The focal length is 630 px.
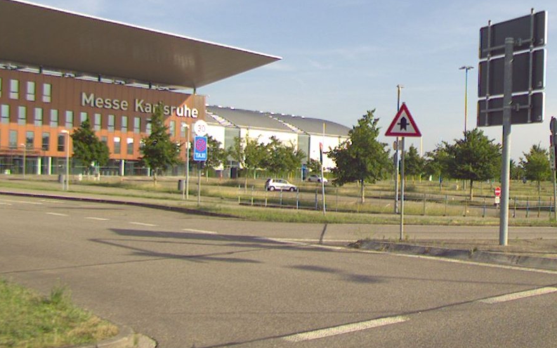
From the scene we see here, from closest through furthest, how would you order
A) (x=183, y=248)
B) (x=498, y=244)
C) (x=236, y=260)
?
(x=236, y=260) < (x=498, y=244) < (x=183, y=248)

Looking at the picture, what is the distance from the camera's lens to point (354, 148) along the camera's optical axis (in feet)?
160

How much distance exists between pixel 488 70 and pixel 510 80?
3.39 feet

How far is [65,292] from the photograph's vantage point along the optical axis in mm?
8437

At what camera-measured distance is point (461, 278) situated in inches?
364

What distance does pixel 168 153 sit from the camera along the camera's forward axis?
232 feet

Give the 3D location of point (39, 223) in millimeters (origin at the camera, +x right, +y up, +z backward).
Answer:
(-6796, -1368, -19191)

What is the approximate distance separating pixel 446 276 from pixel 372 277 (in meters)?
1.14

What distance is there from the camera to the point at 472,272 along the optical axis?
9.77 metres

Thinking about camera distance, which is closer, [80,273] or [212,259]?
[80,273]

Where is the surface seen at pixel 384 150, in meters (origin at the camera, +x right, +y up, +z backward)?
(8.84, 1.88, -51.90)

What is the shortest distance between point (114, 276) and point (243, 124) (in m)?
52.0

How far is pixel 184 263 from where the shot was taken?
11066 mm

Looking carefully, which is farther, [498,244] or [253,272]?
[498,244]

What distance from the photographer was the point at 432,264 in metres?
10.8

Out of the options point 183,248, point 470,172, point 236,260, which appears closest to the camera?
point 236,260

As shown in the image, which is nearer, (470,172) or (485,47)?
(485,47)

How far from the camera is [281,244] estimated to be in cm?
1385

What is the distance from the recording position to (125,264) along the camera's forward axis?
11.0 m

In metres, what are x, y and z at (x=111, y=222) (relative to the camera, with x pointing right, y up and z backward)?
(-4.96, -1.40, -19.90)

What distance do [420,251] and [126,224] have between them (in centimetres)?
993

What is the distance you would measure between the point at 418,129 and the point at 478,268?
14.5 feet

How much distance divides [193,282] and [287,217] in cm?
1291
